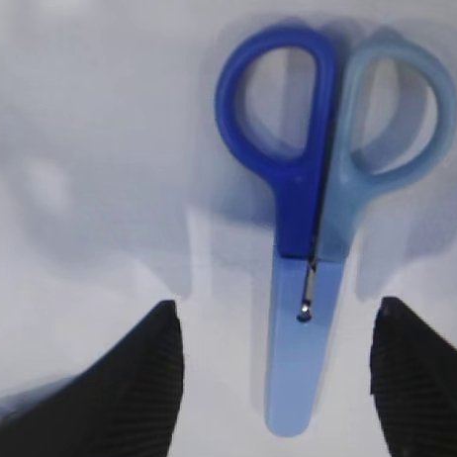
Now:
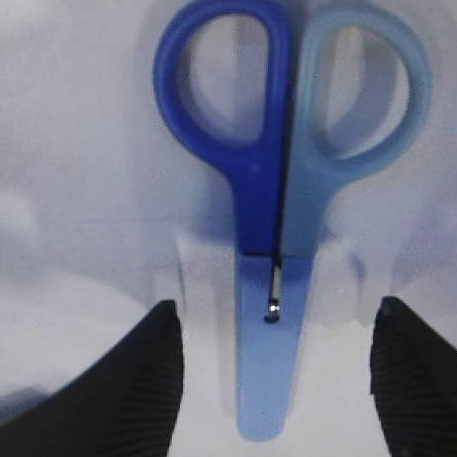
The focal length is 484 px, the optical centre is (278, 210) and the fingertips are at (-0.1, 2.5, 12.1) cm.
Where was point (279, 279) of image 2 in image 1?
[313, 281]
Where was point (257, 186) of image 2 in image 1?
[297, 196]
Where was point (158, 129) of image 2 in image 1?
[215, 143]
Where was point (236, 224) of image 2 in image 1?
[277, 229]
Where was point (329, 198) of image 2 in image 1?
[362, 209]
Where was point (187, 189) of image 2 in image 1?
[235, 194]
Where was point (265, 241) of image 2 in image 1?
[302, 246]
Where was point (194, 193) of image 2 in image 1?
[241, 198]
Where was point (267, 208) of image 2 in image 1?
[306, 215]
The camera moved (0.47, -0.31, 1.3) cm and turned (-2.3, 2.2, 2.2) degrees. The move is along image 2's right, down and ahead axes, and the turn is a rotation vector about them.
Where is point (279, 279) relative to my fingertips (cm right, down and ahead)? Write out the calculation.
In image 1: (313, 281)
Lens distortion: small
With the camera's turn undone = (313, 281) rotated by (2.3, -2.2, -2.2) degrees = (297, 260)
Disparity in y = 260 - 279 = -19 px
Pixels from centre = 260 - 210 = 50 px
Depth = (focal length * move down - pixels from centre * move ahead) / disparity = (484 * (-0.31) - 50 * 1.3) / (-19) = (-150.04 - 65) / (-19) = -215.04 / (-19) = 11.3 cm
Right of the camera = (x - centre x) * depth / focal length = (279 - 278) * 11.3 / 484 = 0.0 cm
Down from the camera = (y - centre y) * depth / focal length = (279 - 210) * 11.3 / 484 = 1.6 cm
Offset = (right, down, depth) - fingertips = (0.0, 1.6, 11.3) - (-0.1, 2.5, 12.1) = (0.1, -0.9, -0.8) cm
Would closing now pinch that exact spot? maybe
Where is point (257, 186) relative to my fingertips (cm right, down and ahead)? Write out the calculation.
In image 1: (297, 196)
Lens distortion: small
With the camera's turn undone = (297, 196) rotated by (2.3, -2.2, -2.2) degrees = (278, 176)
Disparity in x = 278 - 257 = 21 px
Pixels from centre = 278 - 278 = 0 px
Depth = (focal length * move right - pixels from centre * move ahead) / disparity = (484 * 0.47 - 0 * 1.3) / 21 = (227.48 - 0) / 21 = 227.48 / 21 = 10.8 cm
Right of the camera = (x - centre x) * depth / focal length = (257 - 278) * 10.8 / 484 = -0.5 cm
Down from the camera = (y - centre y) * depth / focal length = (186 - 210) * 10.8 / 484 = -0.5 cm
Offset = (right, down, depth) - fingertips = (-0.5, -0.5, 10.8) - (-0.1, 2.5, 12.1) = (-0.4, -3.0, -1.3) cm
Would closing now pinch that exact spot? no
